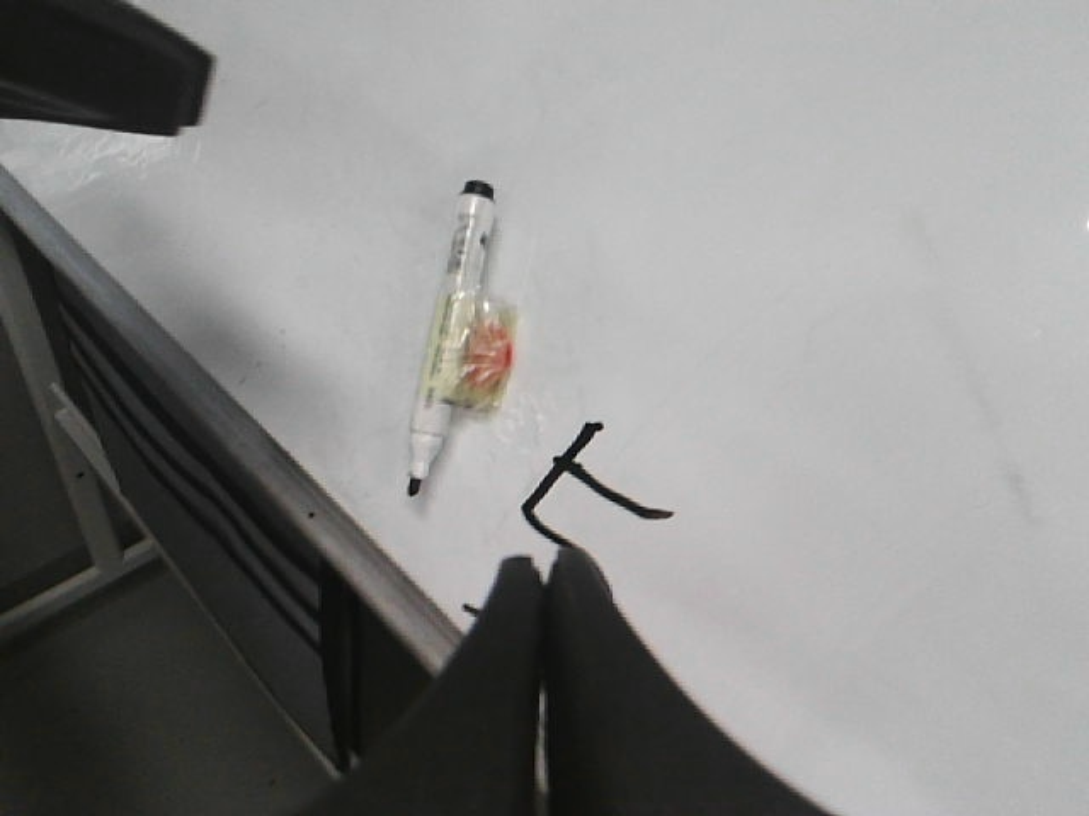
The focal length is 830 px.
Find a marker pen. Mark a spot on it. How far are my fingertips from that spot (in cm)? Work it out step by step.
Where the fingertips would meet: at (555, 616), depth ≈ 11.7 cm
Marker pen: at (455, 310), depth ≈ 33.2 cm
Forward = object depth − fingertip depth = 33.2 − 11.7 = 21.5 cm
Right of the fingertips ≈ -3.9 cm
Down from the fingertips ≈ -6.4 cm
Total distance = √(forward² + right² + down²) = √(21.5² + (-3.9)² + (-6.4)²) = 22.8 cm
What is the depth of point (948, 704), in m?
0.251
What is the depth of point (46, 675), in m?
1.259
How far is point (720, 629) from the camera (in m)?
0.284
